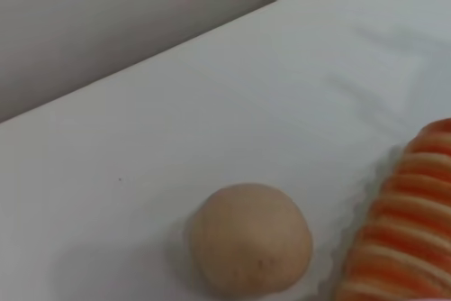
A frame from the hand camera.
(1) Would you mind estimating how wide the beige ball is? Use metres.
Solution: About 0.061 m
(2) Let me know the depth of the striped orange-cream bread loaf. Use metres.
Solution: About 0.274 m
